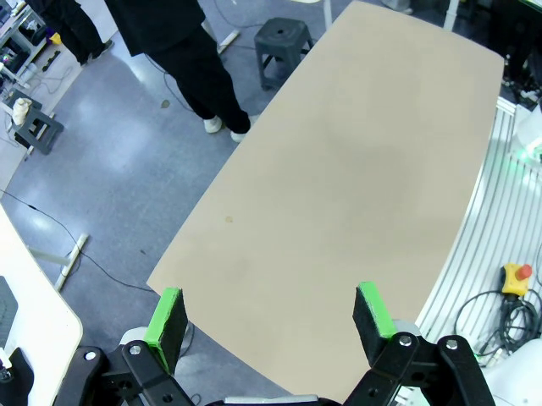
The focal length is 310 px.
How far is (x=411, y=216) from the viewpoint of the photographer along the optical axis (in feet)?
2.167

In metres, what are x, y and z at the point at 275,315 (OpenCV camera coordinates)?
(0.013, 0.239, 0.654)

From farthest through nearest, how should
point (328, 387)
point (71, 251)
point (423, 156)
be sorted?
1. point (71, 251)
2. point (423, 156)
3. point (328, 387)

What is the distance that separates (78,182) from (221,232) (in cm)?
200.1

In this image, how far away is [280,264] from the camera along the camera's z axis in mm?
690

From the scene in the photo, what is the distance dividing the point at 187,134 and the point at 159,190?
427mm

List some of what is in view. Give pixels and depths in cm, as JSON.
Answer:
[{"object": "emergency-stop button", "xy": [512, 277], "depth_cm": 61.5}, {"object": "small stool", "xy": [284, 38], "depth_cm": 156.1}]

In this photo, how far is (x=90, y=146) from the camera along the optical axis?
87.69 inches

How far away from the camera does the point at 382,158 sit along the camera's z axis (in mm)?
722

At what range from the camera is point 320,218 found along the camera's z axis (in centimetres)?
70.7

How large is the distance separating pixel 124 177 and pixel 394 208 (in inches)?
74.91

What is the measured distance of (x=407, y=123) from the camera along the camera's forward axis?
2.419ft

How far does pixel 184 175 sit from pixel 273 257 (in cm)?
136.3

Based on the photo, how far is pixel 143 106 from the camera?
2209 mm

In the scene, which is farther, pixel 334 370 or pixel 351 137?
pixel 351 137

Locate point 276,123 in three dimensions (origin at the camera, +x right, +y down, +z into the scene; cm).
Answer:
(1.8, -23.3, 81.7)

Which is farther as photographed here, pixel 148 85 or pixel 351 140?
pixel 148 85

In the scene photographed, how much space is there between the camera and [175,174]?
1.919 meters
